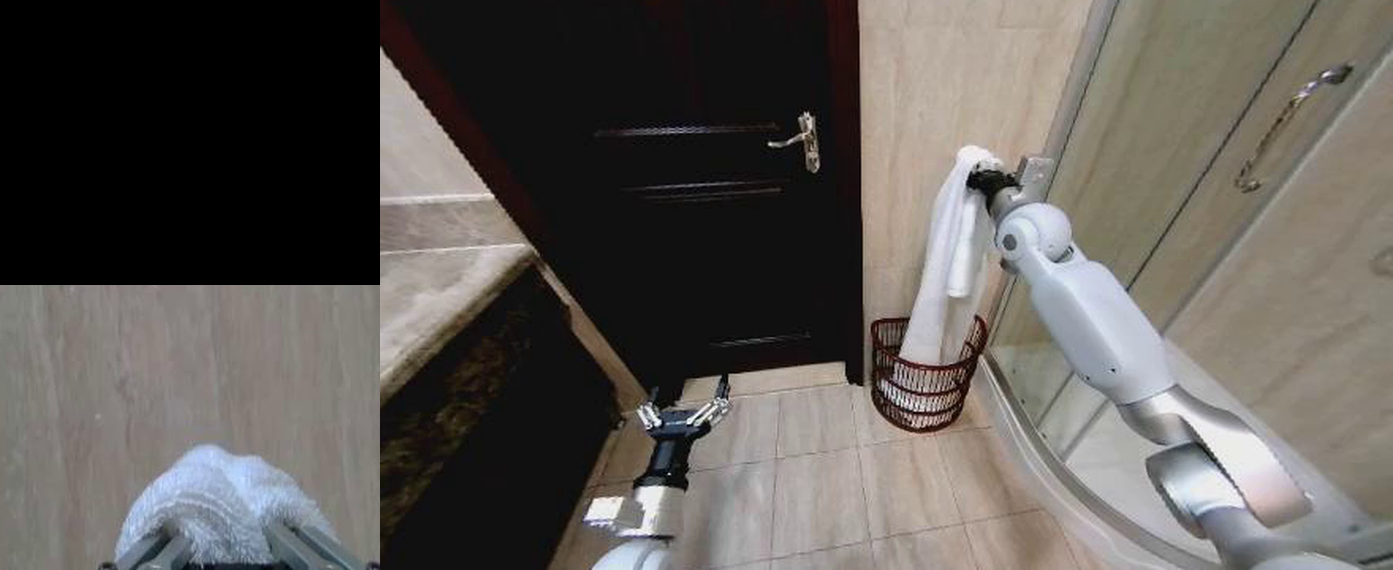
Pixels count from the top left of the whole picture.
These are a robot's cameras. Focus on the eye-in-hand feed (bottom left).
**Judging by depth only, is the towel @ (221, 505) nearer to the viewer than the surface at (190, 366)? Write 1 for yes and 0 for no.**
1

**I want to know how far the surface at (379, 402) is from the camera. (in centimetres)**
Estimated at 39.8 cm.

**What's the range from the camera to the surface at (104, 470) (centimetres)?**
It's roughly 39.8 cm from the lens.

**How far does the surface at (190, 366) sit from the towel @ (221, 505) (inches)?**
I get 9.6 in.

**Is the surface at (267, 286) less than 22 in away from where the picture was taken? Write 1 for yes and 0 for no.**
1

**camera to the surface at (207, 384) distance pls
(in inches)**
Close to 15.5 in.

